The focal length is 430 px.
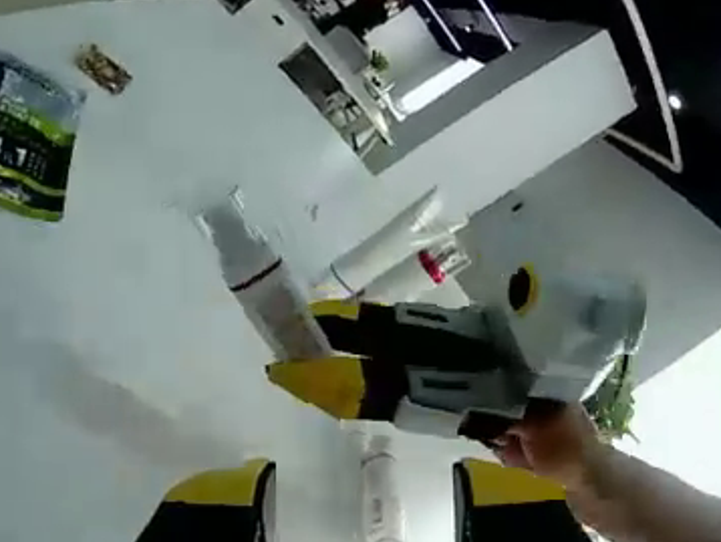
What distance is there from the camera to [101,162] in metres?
0.28

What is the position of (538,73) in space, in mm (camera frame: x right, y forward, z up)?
(1196, 2457, 1319)

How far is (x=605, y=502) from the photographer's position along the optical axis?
0.667 feet

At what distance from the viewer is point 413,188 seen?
2.95 meters

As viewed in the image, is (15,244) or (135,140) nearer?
(15,244)

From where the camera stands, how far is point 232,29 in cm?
82.9

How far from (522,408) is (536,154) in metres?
3.01

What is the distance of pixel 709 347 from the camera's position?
195.2 centimetres

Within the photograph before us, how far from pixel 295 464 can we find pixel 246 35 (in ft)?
3.21

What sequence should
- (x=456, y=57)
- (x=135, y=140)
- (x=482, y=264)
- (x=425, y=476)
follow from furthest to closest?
(x=456, y=57) > (x=482, y=264) > (x=425, y=476) > (x=135, y=140)

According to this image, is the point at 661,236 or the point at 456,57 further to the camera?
the point at 456,57

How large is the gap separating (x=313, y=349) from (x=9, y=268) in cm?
17.3

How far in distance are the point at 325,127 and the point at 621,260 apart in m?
2.63

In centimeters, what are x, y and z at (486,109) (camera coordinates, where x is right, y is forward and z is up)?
(84.1, 261.5, 107.3)

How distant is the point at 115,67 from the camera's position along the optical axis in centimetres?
35.4

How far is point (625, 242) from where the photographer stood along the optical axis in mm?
2768

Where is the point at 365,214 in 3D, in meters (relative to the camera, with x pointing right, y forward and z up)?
(0.011, 0.877, 0.116)

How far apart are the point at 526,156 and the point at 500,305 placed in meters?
2.94

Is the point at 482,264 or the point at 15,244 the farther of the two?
the point at 482,264

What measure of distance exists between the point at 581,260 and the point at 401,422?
10.496 ft

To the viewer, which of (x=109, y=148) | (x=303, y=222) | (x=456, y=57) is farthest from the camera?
(x=456, y=57)

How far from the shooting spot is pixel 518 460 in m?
0.25

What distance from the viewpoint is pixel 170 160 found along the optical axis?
366 millimetres
